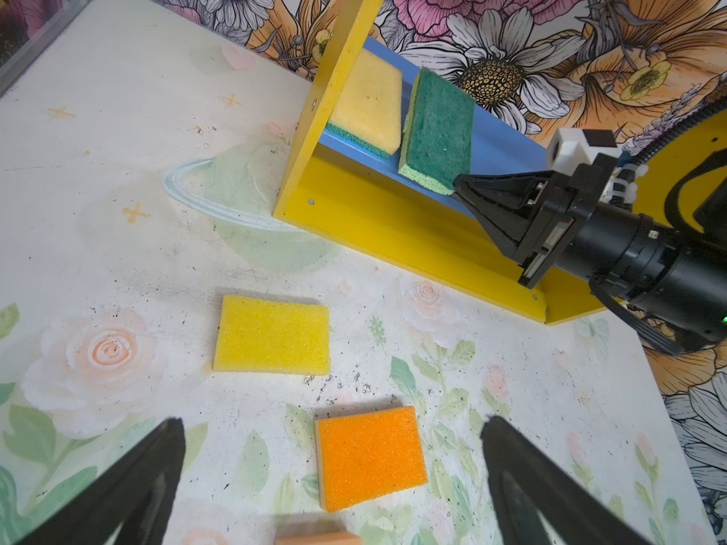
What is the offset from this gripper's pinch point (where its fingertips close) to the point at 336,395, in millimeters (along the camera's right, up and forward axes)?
(-21, -77, 241)

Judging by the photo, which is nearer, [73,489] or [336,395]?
[73,489]

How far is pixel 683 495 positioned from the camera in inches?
22.65

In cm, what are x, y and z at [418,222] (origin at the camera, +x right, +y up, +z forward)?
(8.5, 7.5, 49.5)

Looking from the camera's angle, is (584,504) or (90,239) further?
(90,239)

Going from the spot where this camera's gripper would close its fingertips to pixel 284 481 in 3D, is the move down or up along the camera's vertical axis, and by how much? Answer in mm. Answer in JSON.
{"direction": "down", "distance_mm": 132}

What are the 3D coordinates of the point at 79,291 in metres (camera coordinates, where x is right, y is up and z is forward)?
(-0.255, -0.016, 0.252)

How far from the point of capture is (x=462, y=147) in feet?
1.05

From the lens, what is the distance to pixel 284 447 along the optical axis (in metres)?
0.29

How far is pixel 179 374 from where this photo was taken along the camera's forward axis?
26.9 cm

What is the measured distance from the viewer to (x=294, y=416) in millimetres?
307

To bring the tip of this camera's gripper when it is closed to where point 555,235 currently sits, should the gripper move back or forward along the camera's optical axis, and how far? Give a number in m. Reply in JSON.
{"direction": "forward", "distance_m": 0.146}

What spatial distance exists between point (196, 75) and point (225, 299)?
1.058ft

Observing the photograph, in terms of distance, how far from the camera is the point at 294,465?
291mm

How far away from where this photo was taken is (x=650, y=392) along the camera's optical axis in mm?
656

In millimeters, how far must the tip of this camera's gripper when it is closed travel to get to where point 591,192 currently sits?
234

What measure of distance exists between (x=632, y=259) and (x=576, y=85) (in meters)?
0.48

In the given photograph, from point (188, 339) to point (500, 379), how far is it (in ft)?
1.37

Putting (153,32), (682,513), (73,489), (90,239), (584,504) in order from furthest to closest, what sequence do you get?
(682,513), (153,32), (90,239), (73,489), (584,504)

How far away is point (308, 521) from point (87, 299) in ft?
0.90

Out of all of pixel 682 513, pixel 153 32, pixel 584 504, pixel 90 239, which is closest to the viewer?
pixel 584 504

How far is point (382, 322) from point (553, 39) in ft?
1.65

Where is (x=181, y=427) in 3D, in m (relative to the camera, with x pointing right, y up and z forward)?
(-0.056, -0.044, 0.090)

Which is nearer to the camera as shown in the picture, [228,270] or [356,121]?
[356,121]

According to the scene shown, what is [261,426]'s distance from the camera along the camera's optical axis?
28.8cm

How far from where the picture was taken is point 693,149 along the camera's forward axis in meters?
0.46

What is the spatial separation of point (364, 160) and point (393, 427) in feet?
0.86
